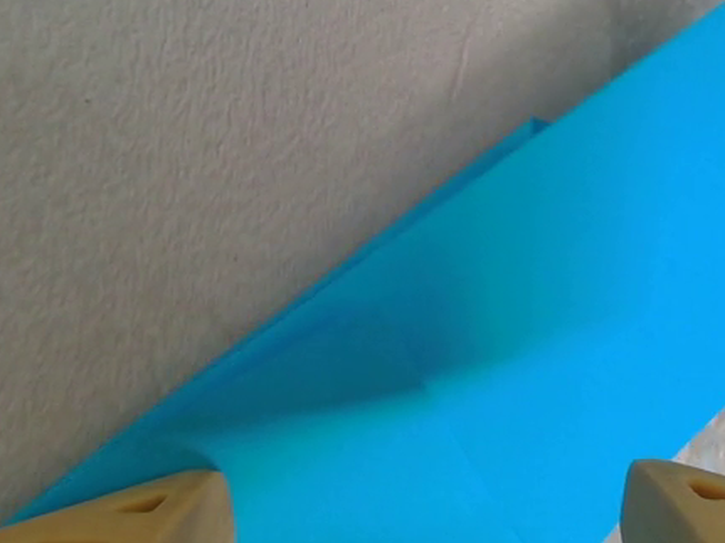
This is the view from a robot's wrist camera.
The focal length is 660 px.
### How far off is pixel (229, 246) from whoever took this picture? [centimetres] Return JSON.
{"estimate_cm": 9.4}

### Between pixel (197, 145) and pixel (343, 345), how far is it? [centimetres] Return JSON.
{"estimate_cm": 3.6}

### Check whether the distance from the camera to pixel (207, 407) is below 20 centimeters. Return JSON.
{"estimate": true}

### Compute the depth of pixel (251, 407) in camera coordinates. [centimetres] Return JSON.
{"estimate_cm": 9.6}

